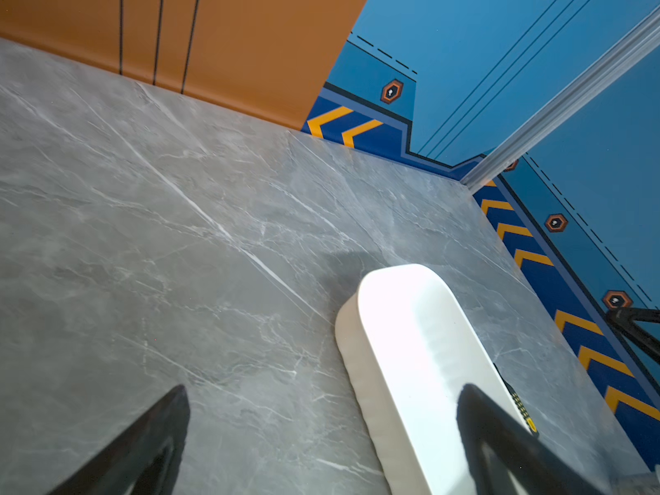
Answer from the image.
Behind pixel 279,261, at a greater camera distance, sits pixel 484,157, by 19.0 in.
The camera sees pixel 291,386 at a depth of 10.0 in.
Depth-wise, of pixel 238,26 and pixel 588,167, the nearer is pixel 238,26.
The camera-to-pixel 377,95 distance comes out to 20.2 in.
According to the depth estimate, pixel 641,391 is 22.9 in from the camera.
